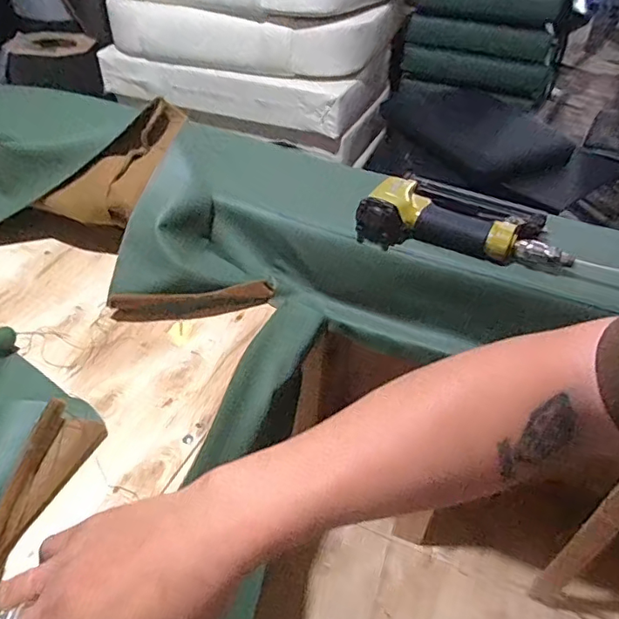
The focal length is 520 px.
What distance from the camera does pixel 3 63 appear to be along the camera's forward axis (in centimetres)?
179.1

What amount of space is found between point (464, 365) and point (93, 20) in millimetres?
2250

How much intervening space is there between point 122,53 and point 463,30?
1.038 m

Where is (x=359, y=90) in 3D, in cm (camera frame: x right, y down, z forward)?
(13.5, -58.9, 139.3)

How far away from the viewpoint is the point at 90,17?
2005mm

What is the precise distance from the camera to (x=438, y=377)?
1.073ft

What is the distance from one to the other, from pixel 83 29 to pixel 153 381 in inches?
81.48

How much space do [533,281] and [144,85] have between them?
137.2 centimetres

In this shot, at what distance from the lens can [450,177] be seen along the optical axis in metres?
1.368

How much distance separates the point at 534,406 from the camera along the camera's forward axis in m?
0.308

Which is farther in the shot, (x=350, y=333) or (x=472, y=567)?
(x=472, y=567)

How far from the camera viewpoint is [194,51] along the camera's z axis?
1.423 metres

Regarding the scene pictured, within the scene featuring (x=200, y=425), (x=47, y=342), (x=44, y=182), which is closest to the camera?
(x=200, y=425)

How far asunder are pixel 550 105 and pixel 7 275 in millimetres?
2371

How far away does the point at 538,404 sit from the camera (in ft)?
1.012

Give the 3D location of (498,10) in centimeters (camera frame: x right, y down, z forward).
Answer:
(57.9, -91.5, 158.9)

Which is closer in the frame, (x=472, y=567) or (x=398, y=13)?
(x=472, y=567)

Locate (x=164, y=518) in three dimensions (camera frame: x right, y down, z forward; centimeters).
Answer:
(-8.1, 11.7, 29.1)

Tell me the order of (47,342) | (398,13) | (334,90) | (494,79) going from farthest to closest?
(494,79) > (398,13) > (334,90) > (47,342)

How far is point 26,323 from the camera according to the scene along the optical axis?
60.0 centimetres

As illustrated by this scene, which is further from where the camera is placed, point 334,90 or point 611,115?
point 611,115

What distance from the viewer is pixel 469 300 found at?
0.584 m

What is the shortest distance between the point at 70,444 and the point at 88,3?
2067 millimetres
